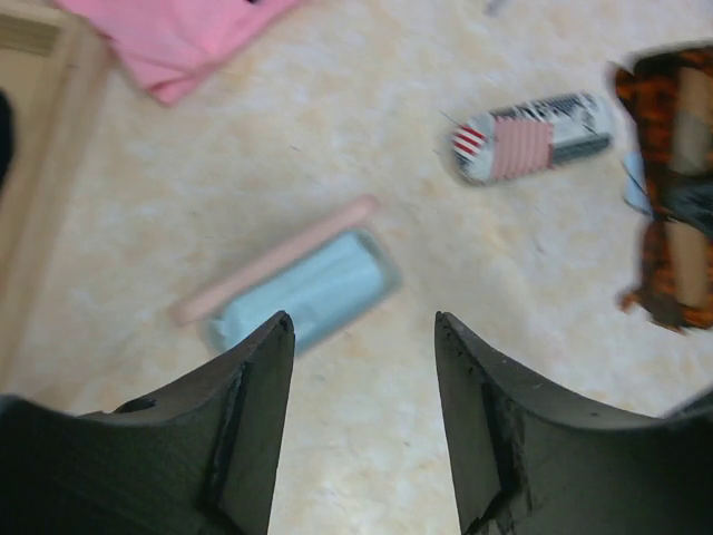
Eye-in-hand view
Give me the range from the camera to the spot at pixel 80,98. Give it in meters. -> 0.354
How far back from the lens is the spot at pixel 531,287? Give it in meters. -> 0.394
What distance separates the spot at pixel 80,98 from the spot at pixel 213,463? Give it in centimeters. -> 38.1
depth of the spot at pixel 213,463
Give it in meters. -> 0.085
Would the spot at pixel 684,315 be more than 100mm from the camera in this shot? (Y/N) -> Y
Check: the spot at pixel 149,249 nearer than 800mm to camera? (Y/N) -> Y
